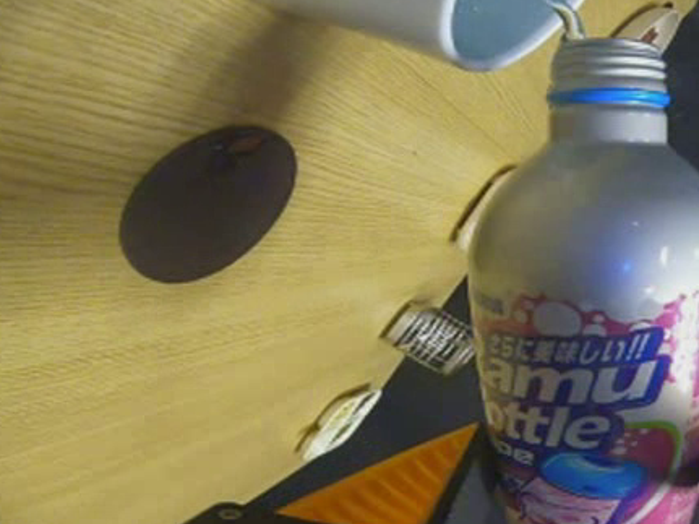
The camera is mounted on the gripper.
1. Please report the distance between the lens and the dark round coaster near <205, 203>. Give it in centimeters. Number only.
24.6
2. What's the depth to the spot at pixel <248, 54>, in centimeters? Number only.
19.5
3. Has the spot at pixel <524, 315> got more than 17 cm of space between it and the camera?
No.
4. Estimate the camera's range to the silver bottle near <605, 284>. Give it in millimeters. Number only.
89
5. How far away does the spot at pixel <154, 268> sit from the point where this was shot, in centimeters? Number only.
24.6
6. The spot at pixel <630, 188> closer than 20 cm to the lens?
Yes.
